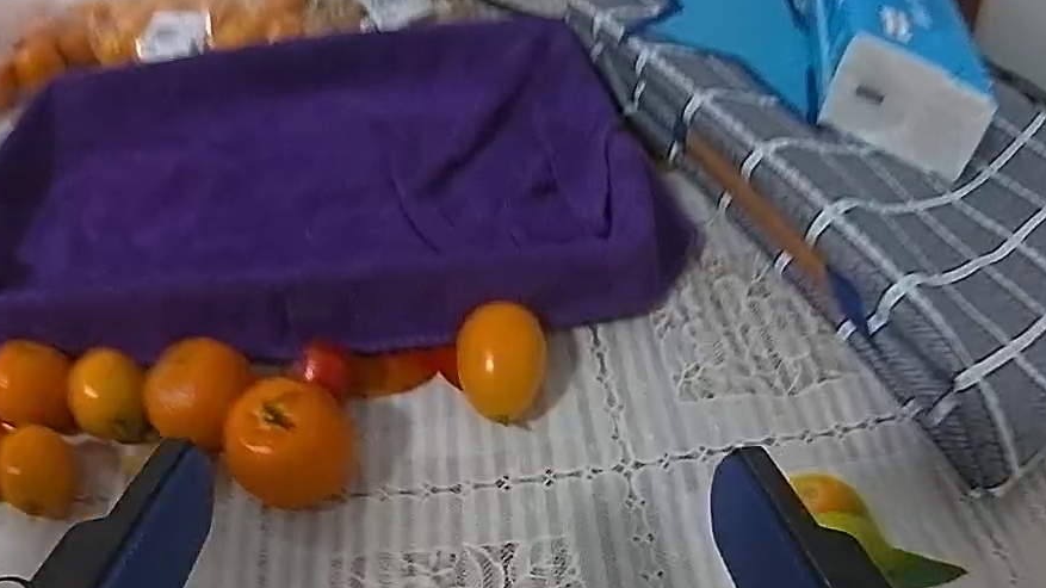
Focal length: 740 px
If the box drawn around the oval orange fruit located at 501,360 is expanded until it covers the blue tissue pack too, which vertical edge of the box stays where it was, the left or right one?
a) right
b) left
b
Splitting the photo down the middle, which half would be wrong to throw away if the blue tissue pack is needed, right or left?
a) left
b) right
b
